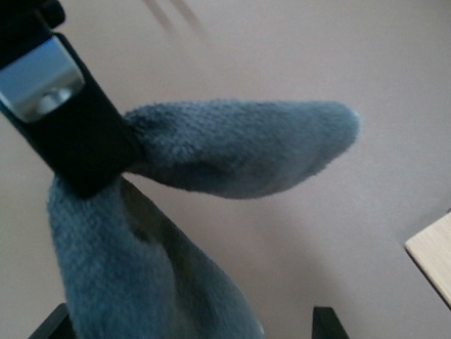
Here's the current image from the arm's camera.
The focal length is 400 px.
depth to the cloth located at column 164, row 312 = 5 inches
